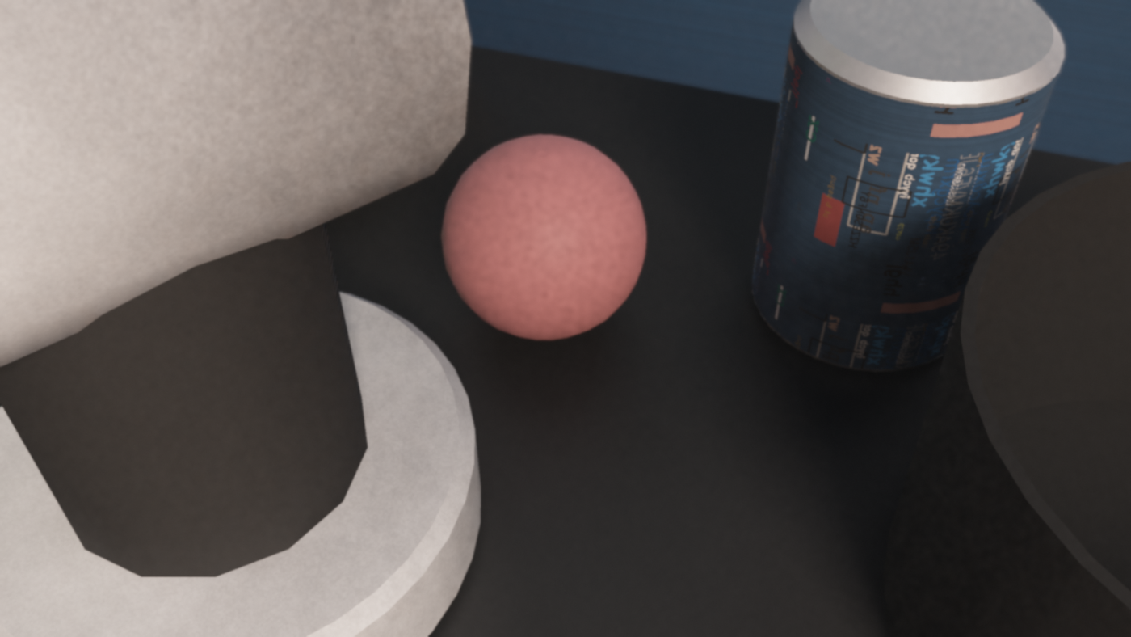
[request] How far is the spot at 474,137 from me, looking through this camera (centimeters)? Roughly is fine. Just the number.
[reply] 45
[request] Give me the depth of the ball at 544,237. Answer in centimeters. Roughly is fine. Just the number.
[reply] 32
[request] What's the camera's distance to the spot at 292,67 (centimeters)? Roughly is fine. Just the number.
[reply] 18
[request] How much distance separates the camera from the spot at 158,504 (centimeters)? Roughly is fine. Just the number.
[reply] 24
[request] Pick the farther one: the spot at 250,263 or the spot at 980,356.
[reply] spot at 980,356
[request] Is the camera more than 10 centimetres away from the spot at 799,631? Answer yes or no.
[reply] yes
